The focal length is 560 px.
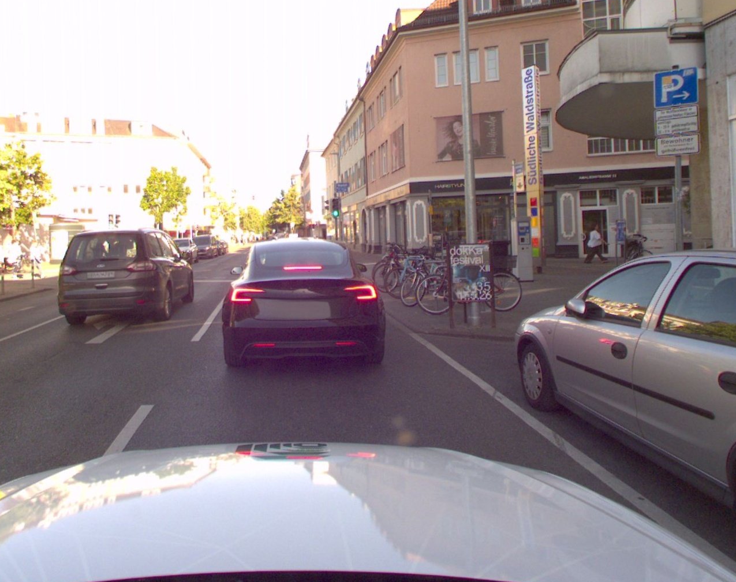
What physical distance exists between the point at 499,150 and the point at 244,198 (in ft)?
135

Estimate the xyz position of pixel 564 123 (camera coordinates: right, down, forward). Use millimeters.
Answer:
(4199, -3697, 13004)

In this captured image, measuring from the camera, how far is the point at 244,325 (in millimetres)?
5838

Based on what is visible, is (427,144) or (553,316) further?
(427,144)

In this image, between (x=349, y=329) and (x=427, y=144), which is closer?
(x=349, y=329)

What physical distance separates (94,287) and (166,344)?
201 centimetres

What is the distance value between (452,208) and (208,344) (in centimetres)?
2140

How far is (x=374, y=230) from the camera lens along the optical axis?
37.7 meters

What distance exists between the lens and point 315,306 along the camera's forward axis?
19.2 ft

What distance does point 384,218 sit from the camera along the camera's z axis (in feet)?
116

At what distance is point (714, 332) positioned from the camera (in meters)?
3.39

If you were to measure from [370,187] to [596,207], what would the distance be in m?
16.2

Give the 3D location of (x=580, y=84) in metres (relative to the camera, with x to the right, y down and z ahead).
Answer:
(3.40, -3.40, 9.67)

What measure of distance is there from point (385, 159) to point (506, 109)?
935 centimetres

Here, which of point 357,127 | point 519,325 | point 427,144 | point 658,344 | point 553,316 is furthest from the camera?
point 357,127

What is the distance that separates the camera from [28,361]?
652 cm

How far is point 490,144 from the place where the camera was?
26.8 m

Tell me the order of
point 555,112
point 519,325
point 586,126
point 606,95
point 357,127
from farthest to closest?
1. point 357,127
2. point 586,126
3. point 555,112
4. point 606,95
5. point 519,325

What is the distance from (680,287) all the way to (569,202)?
2415cm

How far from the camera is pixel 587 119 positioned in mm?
12556

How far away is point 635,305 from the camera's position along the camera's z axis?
3.93m

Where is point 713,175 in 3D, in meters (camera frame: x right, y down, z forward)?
(5.09, -1.78, 9.38)

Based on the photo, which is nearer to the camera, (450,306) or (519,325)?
(519,325)
